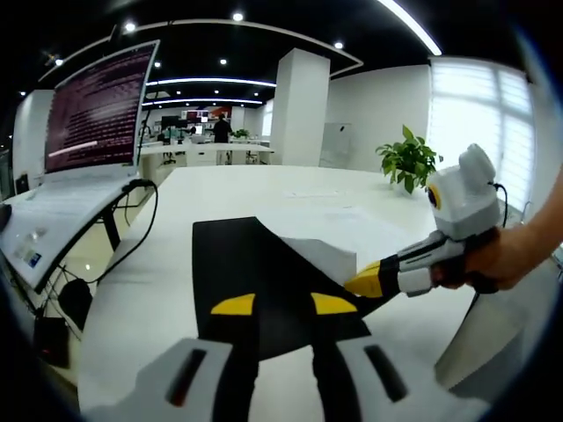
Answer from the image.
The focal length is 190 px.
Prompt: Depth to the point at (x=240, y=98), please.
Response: The depth is 593cm.

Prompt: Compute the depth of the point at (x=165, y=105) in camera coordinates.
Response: 506cm.

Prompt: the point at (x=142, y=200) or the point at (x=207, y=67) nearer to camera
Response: the point at (x=142, y=200)

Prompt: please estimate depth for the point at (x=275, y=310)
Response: The depth is 20cm.

